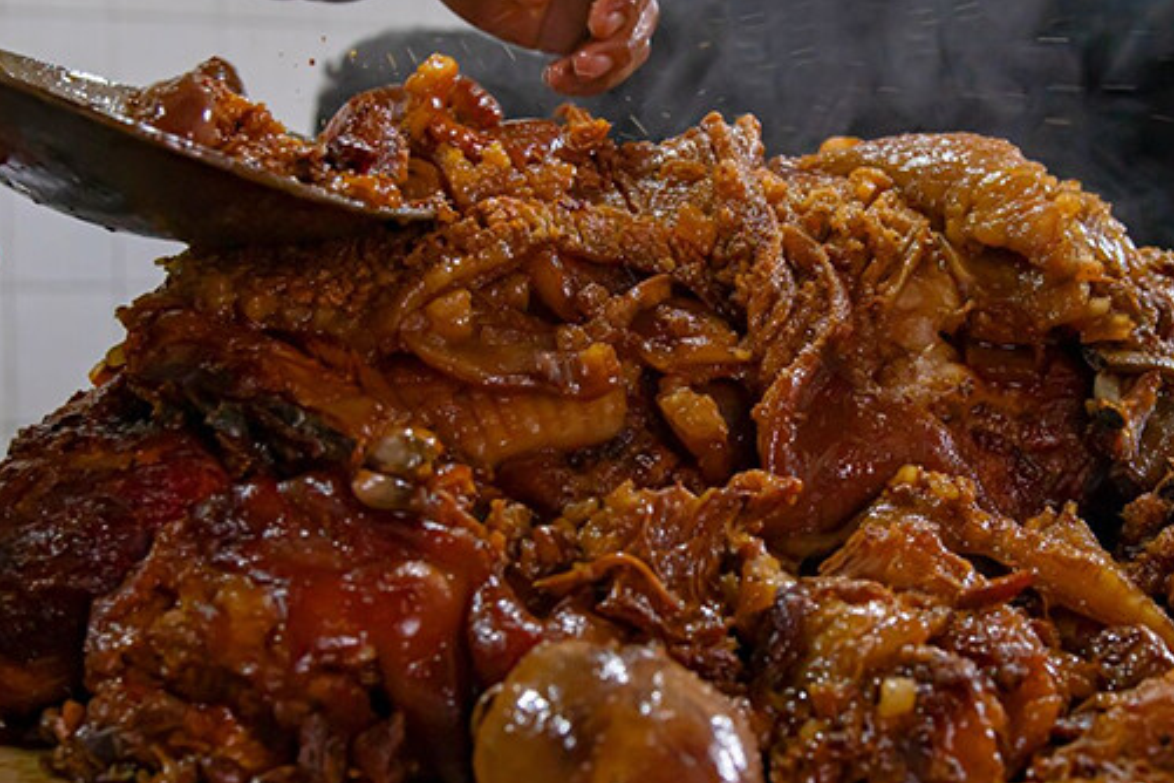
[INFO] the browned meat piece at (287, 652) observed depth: 50.9 cm
